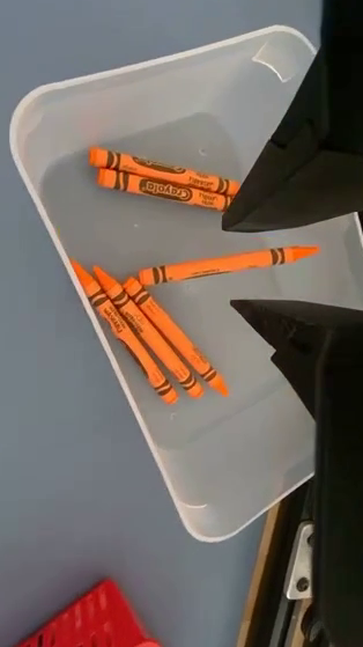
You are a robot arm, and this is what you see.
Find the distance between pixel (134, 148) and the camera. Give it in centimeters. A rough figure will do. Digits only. 19
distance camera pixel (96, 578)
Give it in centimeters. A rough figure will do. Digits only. 22
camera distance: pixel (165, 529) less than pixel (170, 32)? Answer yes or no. No
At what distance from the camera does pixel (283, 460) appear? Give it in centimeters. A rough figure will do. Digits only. 20
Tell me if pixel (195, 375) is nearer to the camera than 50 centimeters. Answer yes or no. Yes
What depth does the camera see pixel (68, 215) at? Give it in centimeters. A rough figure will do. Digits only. 18
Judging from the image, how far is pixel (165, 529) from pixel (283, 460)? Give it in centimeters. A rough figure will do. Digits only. 9
